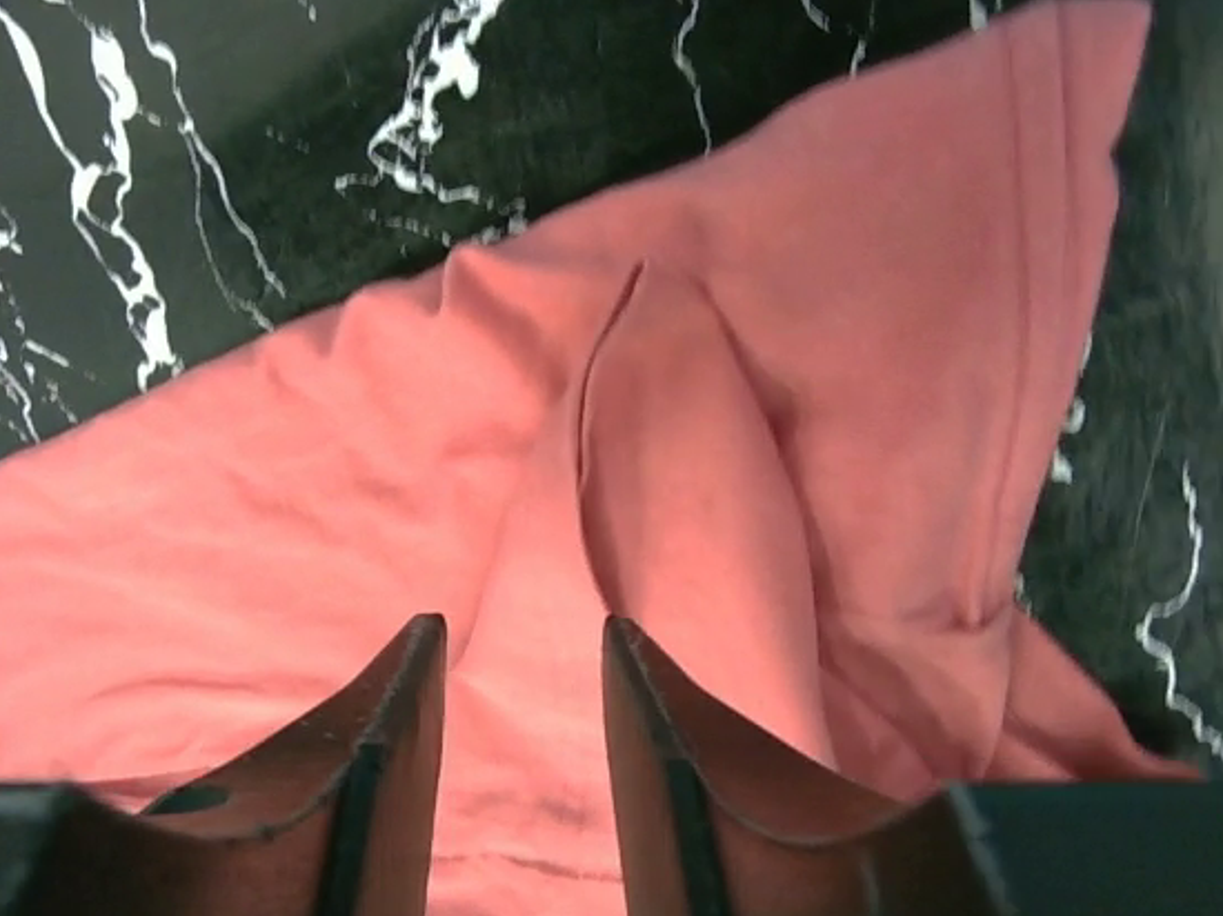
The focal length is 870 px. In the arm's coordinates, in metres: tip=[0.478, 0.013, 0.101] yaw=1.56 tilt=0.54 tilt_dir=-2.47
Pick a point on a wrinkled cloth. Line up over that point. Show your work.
Wrinkled cloth: pixel (256, 581)
Where the gripper would land: (615, 497)
Offset right in the picture ≈ -0.127 m
Offset up in the picture ≈ -0.061 m
Picture right, in the arm's axes = (cos(yaw), sin(yaw)) = (cos(1.56), sin(1.56)) = (0.011, 1.000)
Picture up, in the arm's axes = (-sin(yaw), cos(yaw)) = (-1.000, 0.011)
Move = offset right · picture right + offset up · picture up = -0.127 · (0.011, 1.000) + (-0.061) · (-1.000, 0.011) = (0.060, -0.128) m
Target = tip + move = (0.478, 0.013) + (0.060, -0.128) = (0.538, -0.115) m
Distance to move = √(0.060² + (-0.128)²) = 0.141 m
Lined up before moving (within 0.02 m)? 0.141 ≥ 0.02, so no
